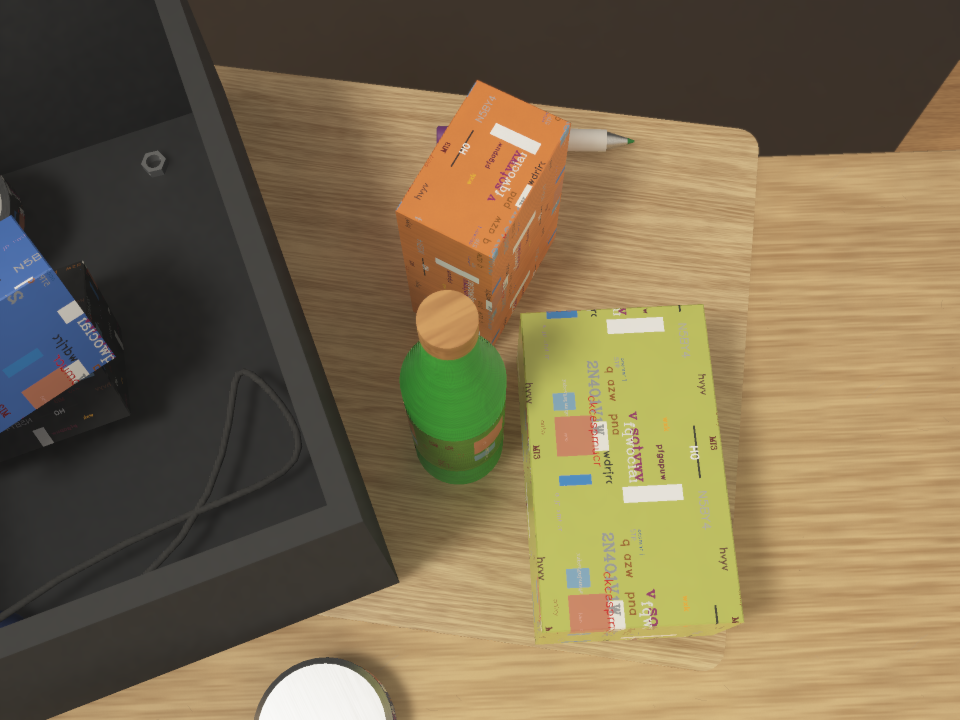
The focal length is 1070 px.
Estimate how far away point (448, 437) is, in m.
0.603
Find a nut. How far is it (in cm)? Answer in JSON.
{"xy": [151, 159], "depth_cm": 79.4}
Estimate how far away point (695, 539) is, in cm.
61.5
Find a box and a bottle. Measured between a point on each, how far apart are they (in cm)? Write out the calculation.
Box: at (485, 205), depth ≈ 61.2 cm
Bottle: at (454, 391), depth ≈ 56.1 cm
Gap in the image plane ≈ 10.6 cm
Depth gap = 61.2 - 56.1 = 5.1 cm
Straight-line distance = √(gap in the image plane² + depth gap²) = √(10.6² + 5.1²) = 11.8 cm
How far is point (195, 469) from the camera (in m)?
0.721
